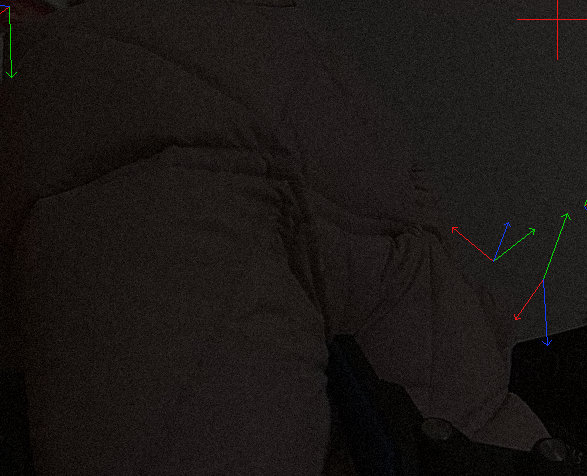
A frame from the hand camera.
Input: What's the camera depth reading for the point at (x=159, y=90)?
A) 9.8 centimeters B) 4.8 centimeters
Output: A) 9.8 centimeters
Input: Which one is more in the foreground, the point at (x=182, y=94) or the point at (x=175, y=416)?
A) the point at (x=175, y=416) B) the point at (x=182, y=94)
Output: A) the point at (x=175, y=416)
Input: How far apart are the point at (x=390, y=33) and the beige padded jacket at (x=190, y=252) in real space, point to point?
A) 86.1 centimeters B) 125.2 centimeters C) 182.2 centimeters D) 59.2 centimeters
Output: C) 182.2 centimeters
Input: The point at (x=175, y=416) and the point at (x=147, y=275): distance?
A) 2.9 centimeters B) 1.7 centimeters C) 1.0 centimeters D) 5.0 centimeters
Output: A) 2.9 centimeters
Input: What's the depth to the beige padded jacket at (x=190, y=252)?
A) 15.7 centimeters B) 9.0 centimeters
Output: B) 9.0 centimeters
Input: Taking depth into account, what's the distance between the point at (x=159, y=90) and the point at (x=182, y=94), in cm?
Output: 0.6 centimeters
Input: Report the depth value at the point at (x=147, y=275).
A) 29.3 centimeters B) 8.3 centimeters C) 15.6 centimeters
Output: B) 8.3 centimeters
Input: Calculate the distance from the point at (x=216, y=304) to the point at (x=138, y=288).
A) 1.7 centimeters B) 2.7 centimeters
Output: A) 1.7 centimeters
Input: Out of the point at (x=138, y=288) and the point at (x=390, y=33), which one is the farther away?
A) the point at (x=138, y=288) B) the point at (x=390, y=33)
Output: B) the point at (x=390, y=33)
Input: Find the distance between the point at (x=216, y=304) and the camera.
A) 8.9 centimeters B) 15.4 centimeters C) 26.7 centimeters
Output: A) 8.9 centimeters
